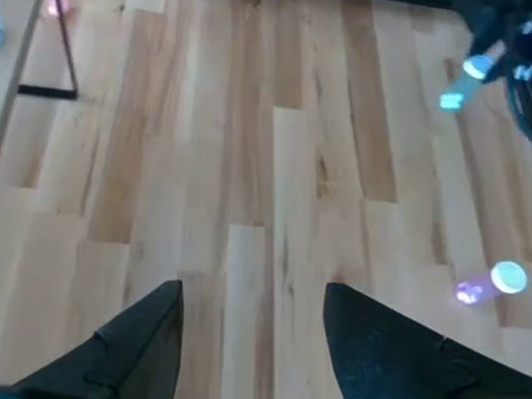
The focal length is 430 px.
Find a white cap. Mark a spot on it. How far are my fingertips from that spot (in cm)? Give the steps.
Where the fingertips would meet: pixel (262, 304), depth ~ 11.0 cm
White cap: pixel (510, 279), depth ~ 35.7 cm
Forward = object depth - fingertip depth = 35.7 - 11.0 = 24.7 cm
Right of the fingertips ~ 23.0 cm
Down from the fingertips ~ 2.4 cm
Total distance = sqrt(forward**2 + right**2 + down**2) = sqrt(24.7**2 + 23.0**2 + 2.4**2) = 33.8 cm
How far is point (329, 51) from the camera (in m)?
0.509
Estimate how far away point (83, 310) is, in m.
0.354
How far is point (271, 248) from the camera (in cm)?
40.1
